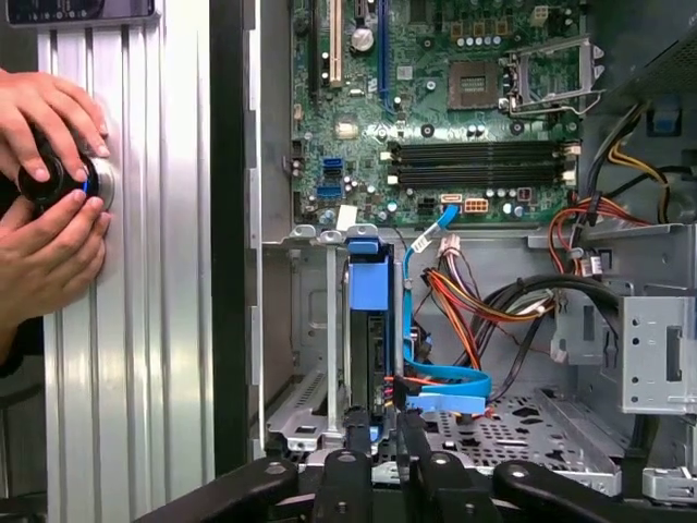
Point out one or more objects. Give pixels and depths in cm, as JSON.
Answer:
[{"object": "ribbed table", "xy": [142, 271], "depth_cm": 43.2}, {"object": "disk", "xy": [369, 315], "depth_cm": 24.6}]

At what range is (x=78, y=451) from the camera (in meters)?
0.448

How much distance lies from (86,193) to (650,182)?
50.8 centimetres

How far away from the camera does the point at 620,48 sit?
302 mm

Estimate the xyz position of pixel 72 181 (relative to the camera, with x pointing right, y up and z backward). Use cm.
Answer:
(-26.0, 8.0, -40.2)

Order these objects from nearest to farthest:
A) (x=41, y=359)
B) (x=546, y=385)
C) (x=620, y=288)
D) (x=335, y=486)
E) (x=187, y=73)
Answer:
(x=335, y=486)
(x=620, y=288)
(x=546, y=385)
(x=187, y=73)
(x=41, y=359)

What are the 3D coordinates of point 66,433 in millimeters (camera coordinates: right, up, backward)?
(-297, -176, -449)

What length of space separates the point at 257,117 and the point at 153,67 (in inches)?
10.35

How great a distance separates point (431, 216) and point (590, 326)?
0.492 ft

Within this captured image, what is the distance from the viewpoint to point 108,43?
42.9 centimetres

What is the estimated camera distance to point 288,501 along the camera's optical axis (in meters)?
0.103

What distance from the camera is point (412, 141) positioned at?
0.374 meters

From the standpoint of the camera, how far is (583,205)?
0.329 m

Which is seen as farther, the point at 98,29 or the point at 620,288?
the point at 98,29

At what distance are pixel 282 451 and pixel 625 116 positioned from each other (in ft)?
1.168

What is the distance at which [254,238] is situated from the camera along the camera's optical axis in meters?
0.239

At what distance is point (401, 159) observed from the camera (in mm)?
369

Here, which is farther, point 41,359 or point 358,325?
point 41,359
